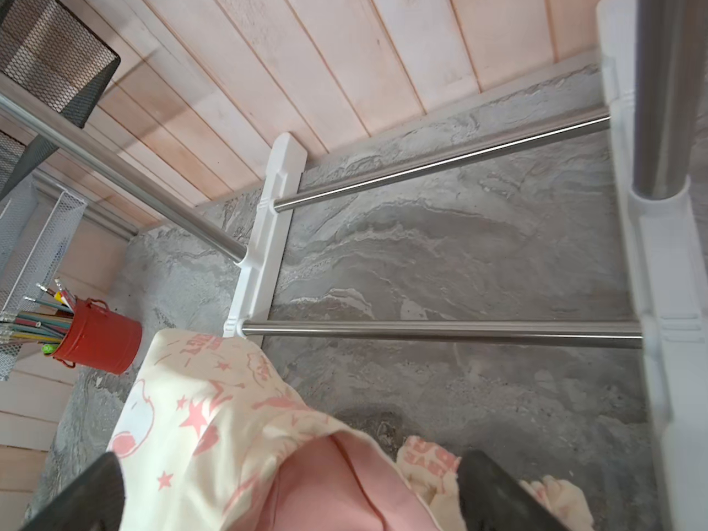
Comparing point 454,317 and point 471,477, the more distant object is point 454,317.
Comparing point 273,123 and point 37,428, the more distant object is point 37,428.
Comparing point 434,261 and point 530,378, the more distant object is point 434,261.
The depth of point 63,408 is 657 mm.
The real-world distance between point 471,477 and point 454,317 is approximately 246 mm.
